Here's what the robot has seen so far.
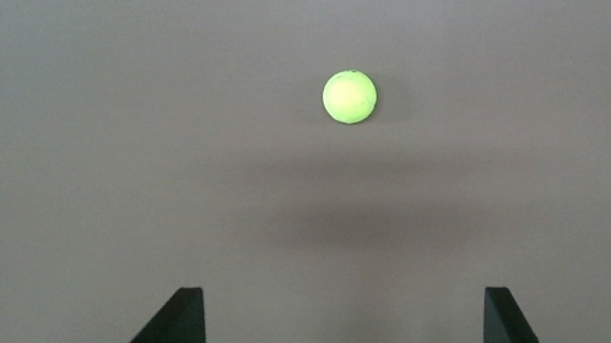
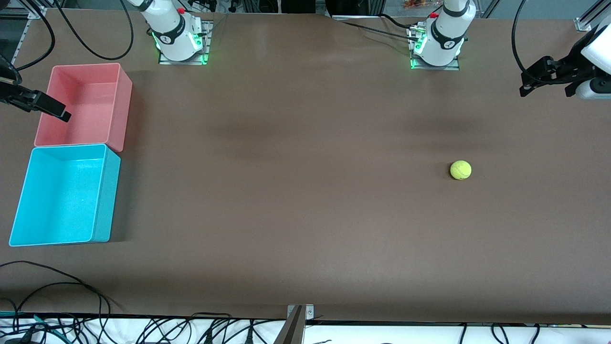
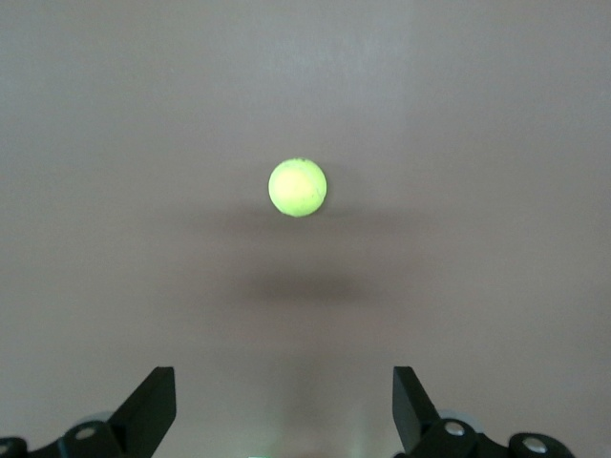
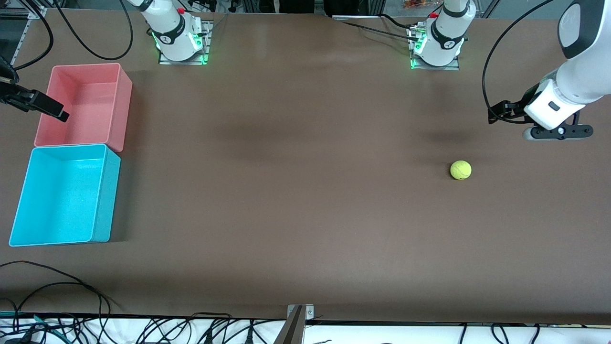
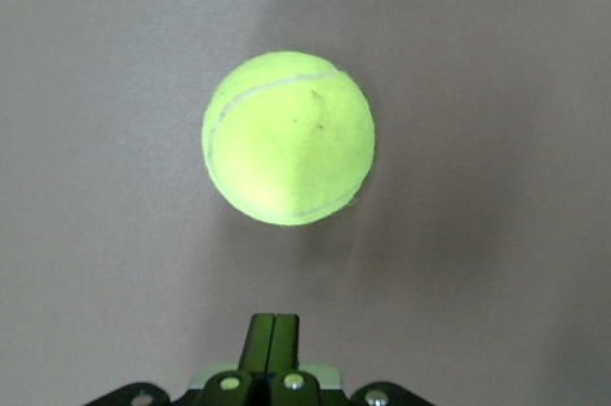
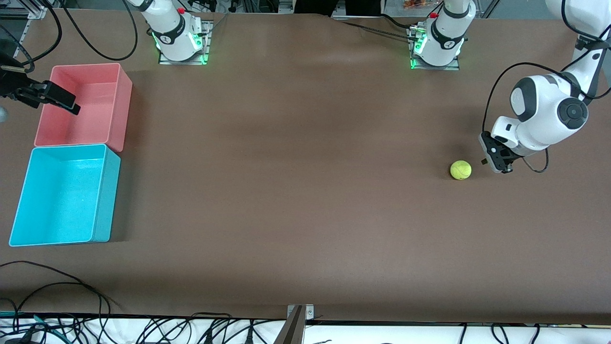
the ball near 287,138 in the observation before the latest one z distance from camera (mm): 167
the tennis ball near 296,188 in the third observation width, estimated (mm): 66
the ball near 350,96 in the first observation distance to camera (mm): 569
